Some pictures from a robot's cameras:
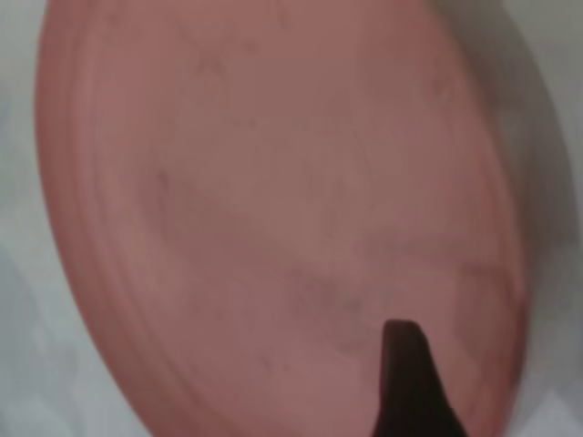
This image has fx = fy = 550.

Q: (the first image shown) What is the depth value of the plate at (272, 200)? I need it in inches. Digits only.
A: 7.2
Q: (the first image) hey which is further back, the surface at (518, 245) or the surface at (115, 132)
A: surface at (115, 132)
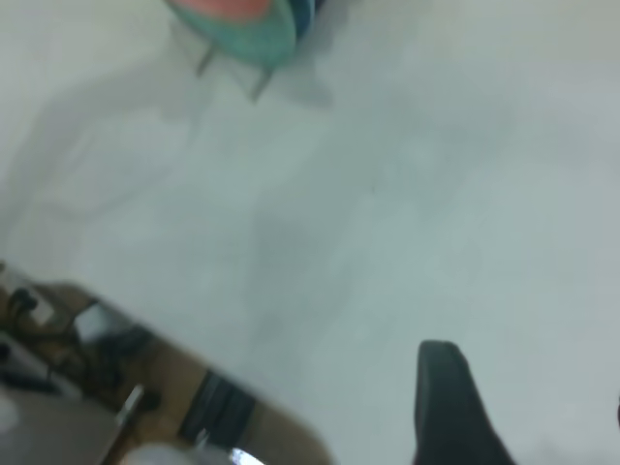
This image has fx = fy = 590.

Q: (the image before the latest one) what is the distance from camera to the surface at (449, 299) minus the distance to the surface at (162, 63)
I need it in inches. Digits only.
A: -2.2
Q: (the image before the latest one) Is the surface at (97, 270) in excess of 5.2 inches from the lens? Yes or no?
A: Yes.
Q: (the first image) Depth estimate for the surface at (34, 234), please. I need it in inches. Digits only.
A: 12.9
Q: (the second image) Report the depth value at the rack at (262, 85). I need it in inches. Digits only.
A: 27.4
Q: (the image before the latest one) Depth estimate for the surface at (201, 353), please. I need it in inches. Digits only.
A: 9.3
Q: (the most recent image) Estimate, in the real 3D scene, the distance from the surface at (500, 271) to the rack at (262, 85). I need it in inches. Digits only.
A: 13.6
